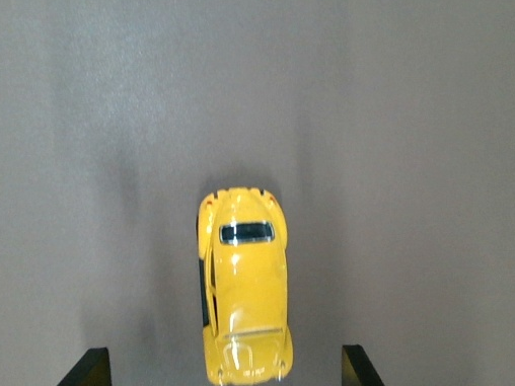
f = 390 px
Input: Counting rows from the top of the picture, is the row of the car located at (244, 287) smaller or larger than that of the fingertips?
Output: Smaller
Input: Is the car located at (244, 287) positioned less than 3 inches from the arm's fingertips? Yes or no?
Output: Yes
